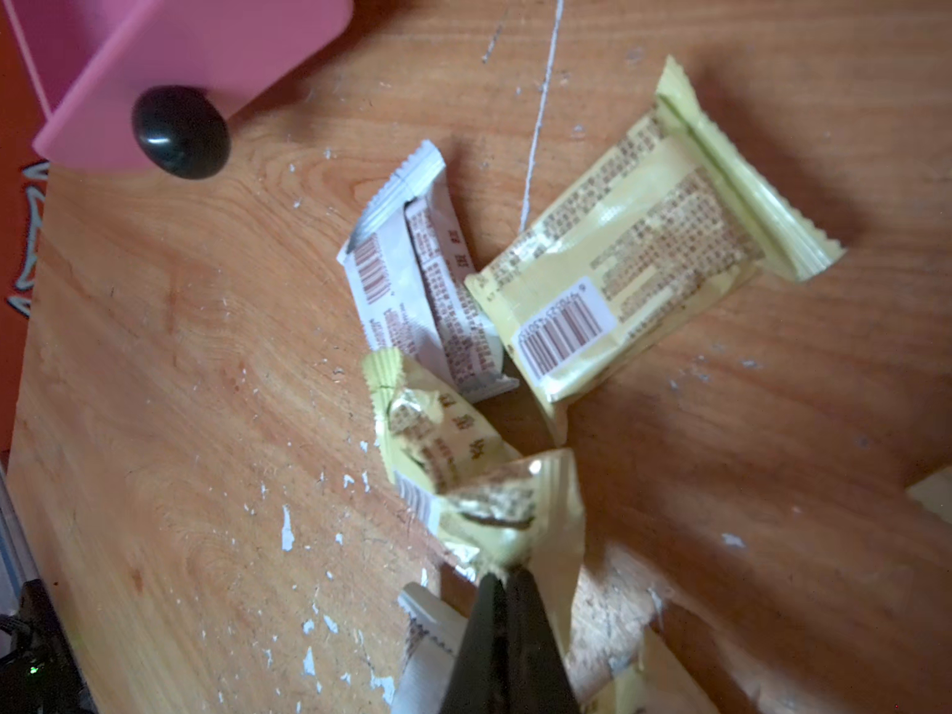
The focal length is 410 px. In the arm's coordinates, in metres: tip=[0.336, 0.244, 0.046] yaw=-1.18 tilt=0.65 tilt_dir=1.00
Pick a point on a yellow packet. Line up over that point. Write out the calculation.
Yellow packet: at (668, 224)
Going straight down, the gripper lands at: (551, 548)
Gap right in the picture ≈ 0.035 m
Gap up in the picture ≈ 0.080 m
Picture right, in the arm's axes = (cos(yaw), sin(yaw)) = (cos(-1.18), sin(-1.18)) = (0.381, -0.925)
Picture up, in the arm's axes = (-sin(yaw), cos(yaw)) = (0.925, 0.381)
Move = gap right * picture right + gap up * picture up = 0.035 * (0.381, -0.925) + 0.080 * (0.925, 0.381) = (0.087, -0.002) m
Goal = tip + move = (0.336, 0.244) + (0.087, -0.002) = (0.423, 0.242) m
Length of the move = sqrt(0.087^2 + (-0.002)^2) = 0.087 m
Lined up before moving (within 0.02 m)? 0.087 >= 0.02, so no
